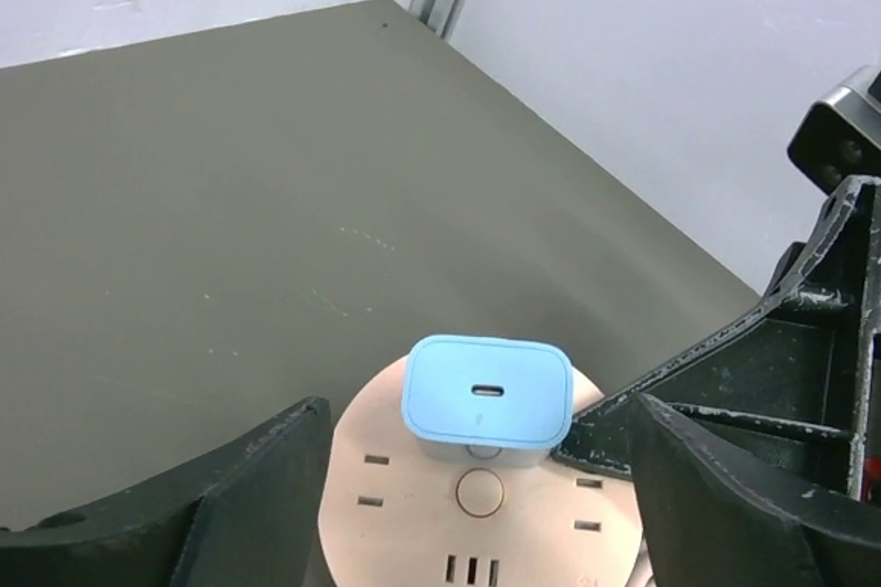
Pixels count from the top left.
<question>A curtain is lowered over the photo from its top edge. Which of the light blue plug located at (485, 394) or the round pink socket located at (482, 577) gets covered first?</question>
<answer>The light blue plug</answer>
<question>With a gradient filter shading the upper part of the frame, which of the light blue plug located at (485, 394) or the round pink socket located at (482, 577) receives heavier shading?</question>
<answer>The light blue plug</answer>
